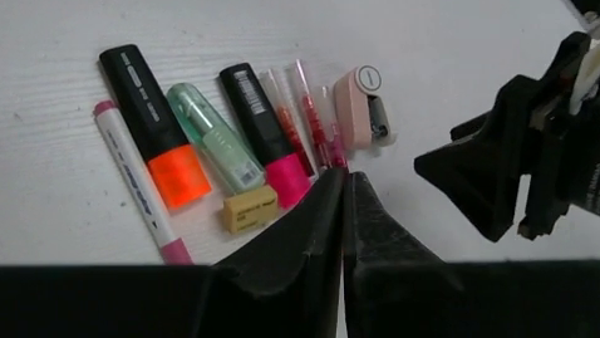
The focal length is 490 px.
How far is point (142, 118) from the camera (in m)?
0.291
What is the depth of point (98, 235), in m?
0.271
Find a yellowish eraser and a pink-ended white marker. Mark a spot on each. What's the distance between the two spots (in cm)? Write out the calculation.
Yellowish eraser: at (249, 210), depth ≈ 30.5 cm
Pink-ended white marker: at (109, 119), depth ≈ 28.4 cm
Gap in the image plane ≈ 9.5 cm
Depth gap = 30.5 − 28.4 = 2.1 cm
Total distance = √(gap in the image plane² + depth gap²) = √(9.5² + 2.1²) = 9.7 cm
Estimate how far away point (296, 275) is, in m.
0.070
